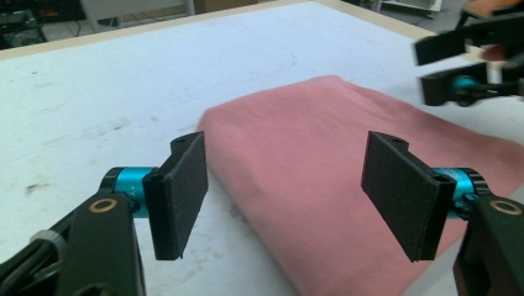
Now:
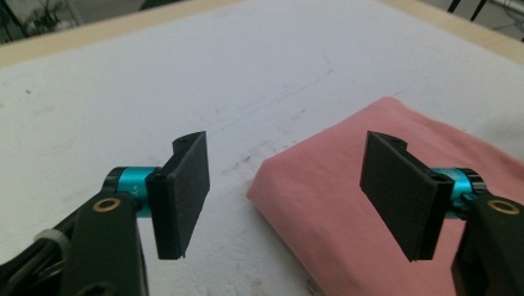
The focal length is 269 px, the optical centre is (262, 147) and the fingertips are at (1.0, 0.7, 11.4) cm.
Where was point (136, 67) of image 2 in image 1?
[127, 58]
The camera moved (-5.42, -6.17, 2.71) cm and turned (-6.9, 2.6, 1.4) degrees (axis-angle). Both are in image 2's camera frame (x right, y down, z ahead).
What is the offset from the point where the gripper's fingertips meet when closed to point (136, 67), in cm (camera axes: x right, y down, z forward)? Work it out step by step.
Same point in image 1: (127, 58)
Lens distortion: small
Corrected for the turn = (127, 58) rotated by (6.9, -2.6, -1.4) degrees = (101, 21)
Shift in y = 21 - 67 = -46 px
Pixels from centre = 21 - 147 = -126 px
Depth = (focal length * move down - pixels from centre * move ahead) / shift = (269 * (-6.17) - (-126) * 2.71) / (-46) = (-1659.73 - (-341.46)) / (-46) = -1318.27 / (-46) = 28.7 cm
Right of the camera: about -13.5 cm
Down from the camera: about -8.7 cm
Offset = (right, down, depth) - fingertips = (-13.5, -8.7, 28.7) - (1.0, 0.7, 11.4) = (-14.5, -9.4, 17.3) cm
Between the fingers? no
